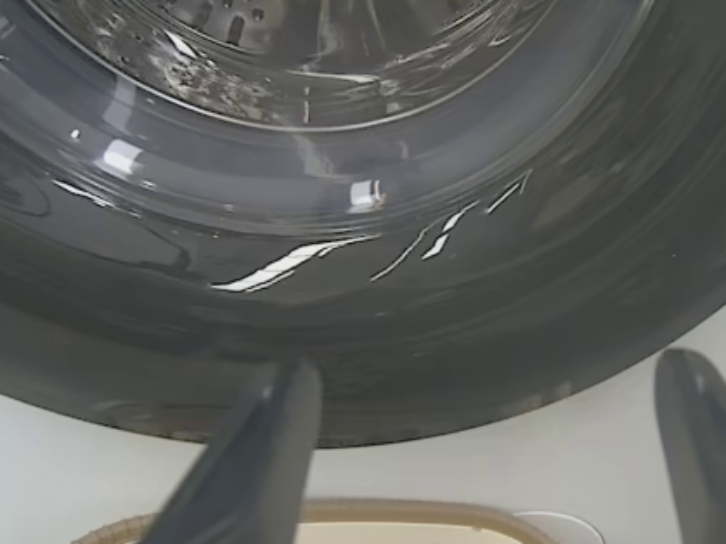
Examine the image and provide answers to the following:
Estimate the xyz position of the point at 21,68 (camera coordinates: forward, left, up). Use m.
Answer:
(0.359, 0.134, 0.081)

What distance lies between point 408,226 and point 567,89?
0.286ft

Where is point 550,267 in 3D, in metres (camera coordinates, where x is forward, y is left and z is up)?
(0.339, -0.076, 0.002)

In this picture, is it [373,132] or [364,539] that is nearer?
[373,132]

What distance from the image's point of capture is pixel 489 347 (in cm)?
35.6

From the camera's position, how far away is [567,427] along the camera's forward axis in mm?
451

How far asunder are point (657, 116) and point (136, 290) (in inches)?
8.53

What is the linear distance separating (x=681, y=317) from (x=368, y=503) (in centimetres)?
21.8

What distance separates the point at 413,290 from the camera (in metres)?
0.356

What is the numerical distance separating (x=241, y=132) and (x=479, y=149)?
105 millimetres

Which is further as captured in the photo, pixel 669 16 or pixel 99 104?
pixel 99 104

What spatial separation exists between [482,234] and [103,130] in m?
0.164

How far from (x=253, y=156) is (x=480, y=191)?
0.103 m

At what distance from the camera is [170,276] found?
36.2 centimetres

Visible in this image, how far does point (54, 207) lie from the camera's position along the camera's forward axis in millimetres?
357

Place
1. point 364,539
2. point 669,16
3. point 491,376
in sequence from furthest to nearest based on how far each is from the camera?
point 364,539 → point 491,376 → point 669,16

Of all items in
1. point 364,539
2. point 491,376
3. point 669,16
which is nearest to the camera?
point 669,16

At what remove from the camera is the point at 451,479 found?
1.558 feet

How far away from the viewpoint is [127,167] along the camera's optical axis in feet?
1.232

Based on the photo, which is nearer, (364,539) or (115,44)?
(115,44)

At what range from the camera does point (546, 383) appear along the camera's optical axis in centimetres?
36.0

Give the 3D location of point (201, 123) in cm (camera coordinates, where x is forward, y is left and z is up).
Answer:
(38.3, 6.8, 6.5)

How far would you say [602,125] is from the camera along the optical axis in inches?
12.57
